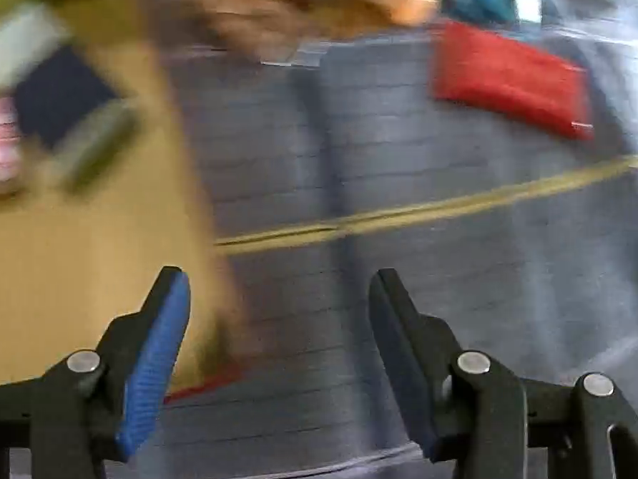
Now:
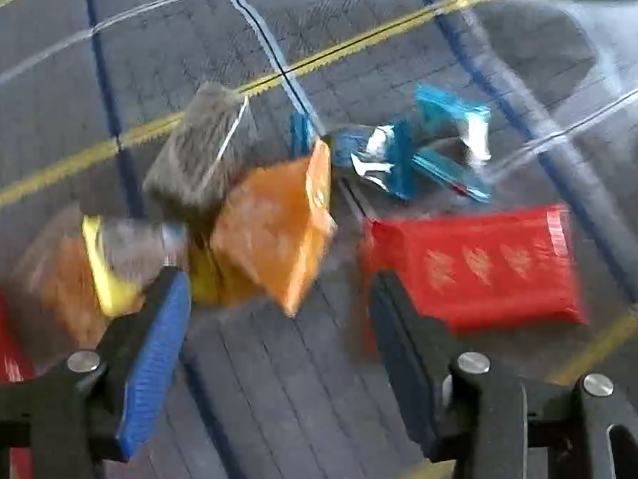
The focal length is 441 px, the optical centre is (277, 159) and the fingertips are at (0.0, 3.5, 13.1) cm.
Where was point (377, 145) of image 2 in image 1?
out of view
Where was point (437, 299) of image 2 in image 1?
[486, 75]
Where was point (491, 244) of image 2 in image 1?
[526, 62]
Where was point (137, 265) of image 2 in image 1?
out of view
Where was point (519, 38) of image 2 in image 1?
out of view
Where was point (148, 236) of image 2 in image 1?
out of view
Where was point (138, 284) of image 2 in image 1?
out of view
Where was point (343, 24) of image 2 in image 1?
out of view
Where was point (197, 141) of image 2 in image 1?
out of view
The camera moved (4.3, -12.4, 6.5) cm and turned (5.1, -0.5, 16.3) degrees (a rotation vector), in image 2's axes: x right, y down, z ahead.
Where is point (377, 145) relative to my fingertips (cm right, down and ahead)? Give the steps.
In image 1: out of view, so can't triangulate
Estimated depth: about 21.3 cm
Right of the camera = (x - centre x) * depth / focal length = (377 - 277) * 21.3 / 441 = 4.8 cm
Down from the camera = (y - centre y) * depth / focal length = (145 - 159) * 21.3 / 441 = -0.7 cm
From the fingertips = (right, down, depth) - fingertips = (4.8, -0.7, 21.3) - (0.0, 3.5, 13.1) = (4.8, -4.2, 8.2) cm
Between the fingers? no
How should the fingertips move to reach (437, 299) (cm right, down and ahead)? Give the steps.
In image 1: (486, 75)
Lens distortion: too large to triangulate
Estimated depth: about 17.7 cm
Right of the camera: about 7.0 cm
Down from the camera: about 6.1 cm
From the fingertips = (right, down, depth) - fingertips = (7.0, 6.1, 17.7) - (0.0, 3.5, 13.1) = (7.0, 2.6, 4.6) cm
Between the fingers? no
